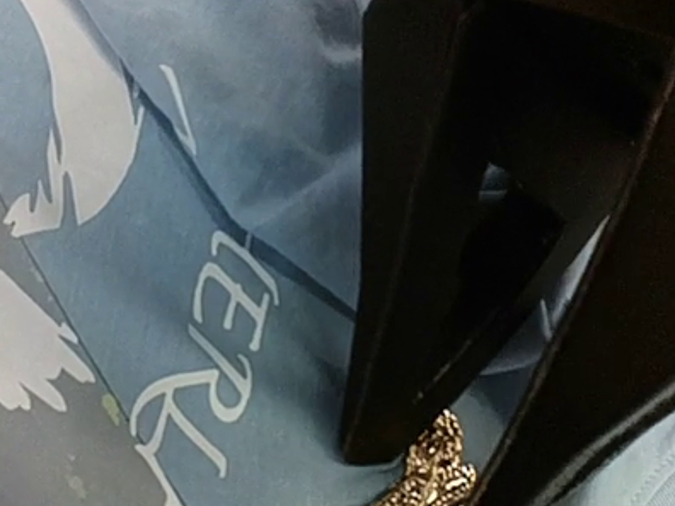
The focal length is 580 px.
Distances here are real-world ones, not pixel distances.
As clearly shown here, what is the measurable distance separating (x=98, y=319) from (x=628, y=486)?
0.12 metres

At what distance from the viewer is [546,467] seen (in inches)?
2.69

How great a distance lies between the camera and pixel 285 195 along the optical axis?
116 millimetres

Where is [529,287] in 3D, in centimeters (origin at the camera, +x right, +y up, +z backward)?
(3.6, -0.6, -10.5)

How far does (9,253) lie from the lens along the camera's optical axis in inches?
3.69

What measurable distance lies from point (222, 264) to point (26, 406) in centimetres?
4.5

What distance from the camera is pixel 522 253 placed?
10.7 cm

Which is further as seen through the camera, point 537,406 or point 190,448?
point 190,448

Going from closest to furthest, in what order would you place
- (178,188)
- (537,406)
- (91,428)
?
(537,406) < (91,428) < (178,188)

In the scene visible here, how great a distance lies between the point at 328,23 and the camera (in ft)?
0.44

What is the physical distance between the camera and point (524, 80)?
79 millimetres

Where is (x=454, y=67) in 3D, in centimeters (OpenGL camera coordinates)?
(1.6, 2.5, -7.5)

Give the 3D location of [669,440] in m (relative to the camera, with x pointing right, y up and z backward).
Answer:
(0.088, -0.048, -0.129)

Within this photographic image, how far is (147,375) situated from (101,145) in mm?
47

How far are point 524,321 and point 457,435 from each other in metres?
0.03

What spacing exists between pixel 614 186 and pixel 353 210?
0.05 metres

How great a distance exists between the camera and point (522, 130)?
8.3cm

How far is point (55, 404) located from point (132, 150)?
5.2 cm

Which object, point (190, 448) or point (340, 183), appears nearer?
point (190, 448)

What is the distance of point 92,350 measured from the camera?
0.307 feet

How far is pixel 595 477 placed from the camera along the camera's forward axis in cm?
11.7

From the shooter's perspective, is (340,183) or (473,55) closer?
(473,55)

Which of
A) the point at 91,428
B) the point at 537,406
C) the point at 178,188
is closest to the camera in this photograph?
the point at 537,406
